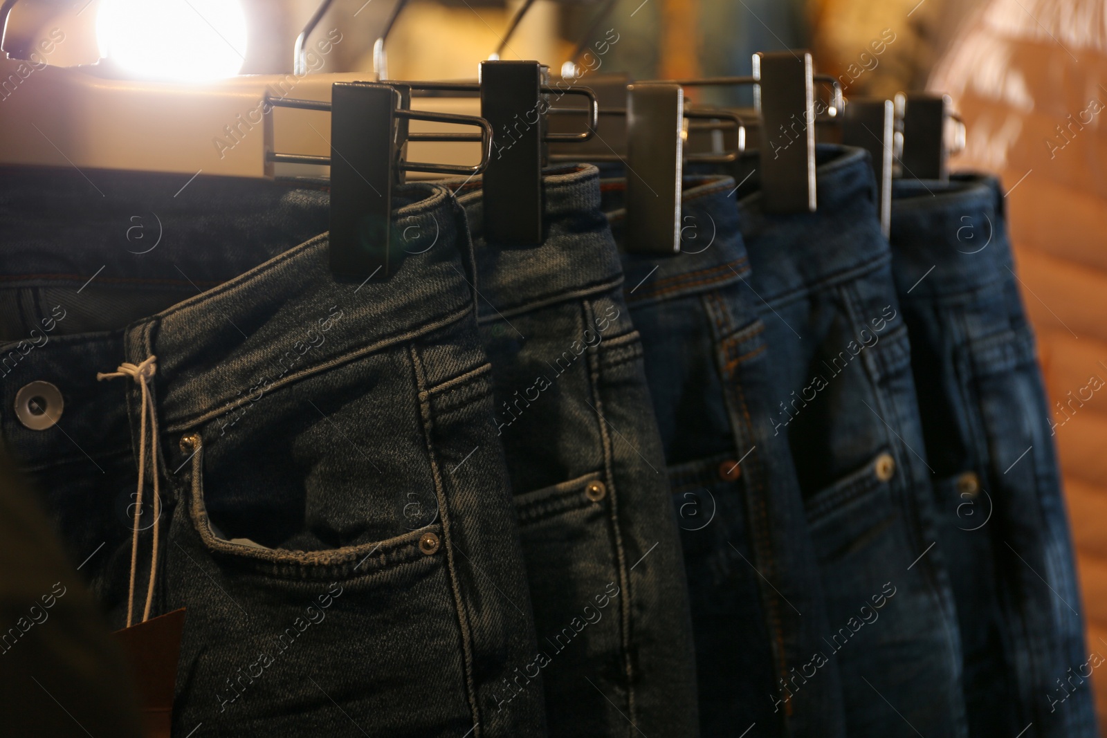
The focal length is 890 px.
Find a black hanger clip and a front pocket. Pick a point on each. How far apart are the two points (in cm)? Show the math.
Black hanger clip: at (372, 171), depth ~ 24.3 cm
Front pocket: at (309, 560), depth ~ 24.0 cm
Difference in the image plane ~ 10.7 cm
Depth difference = 24.3 - 24.0 = 0.3 cm
Total distance = sqrt(difference in the image plane**2 + depth difference**2) = sqrt(10.7**2 + 0.3**2) = 10.7 cm
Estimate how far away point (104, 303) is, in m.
0.270
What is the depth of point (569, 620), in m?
0.276
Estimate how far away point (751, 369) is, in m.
0.314
